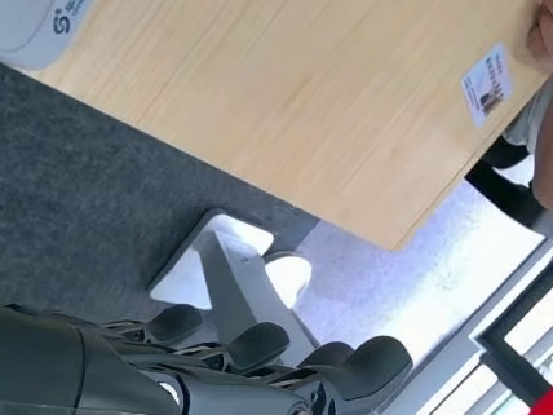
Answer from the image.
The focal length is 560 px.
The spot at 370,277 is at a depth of 234.5 centimeters.
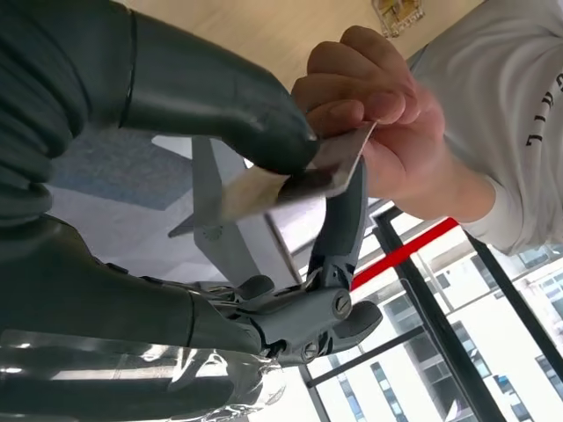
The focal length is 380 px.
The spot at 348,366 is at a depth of 383.6 centimeters.
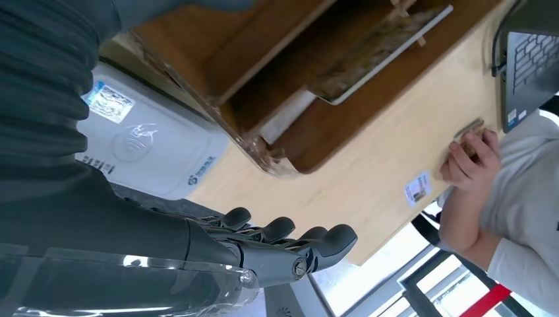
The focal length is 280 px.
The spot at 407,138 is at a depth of 42.4 centimeters.
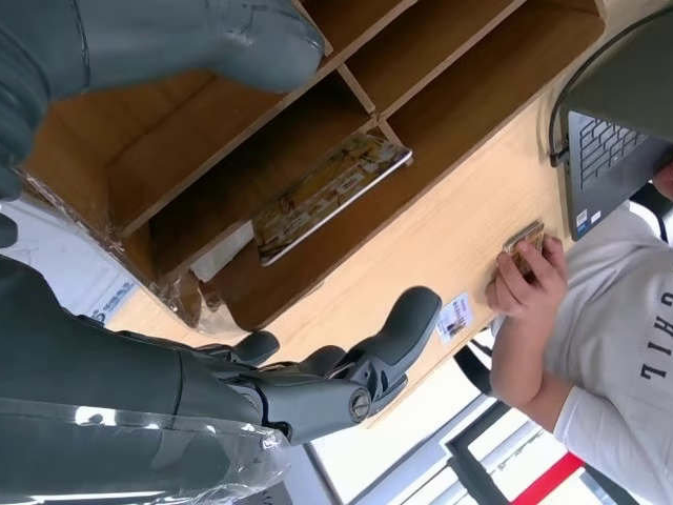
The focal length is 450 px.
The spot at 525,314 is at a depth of 56.2 centimeters.
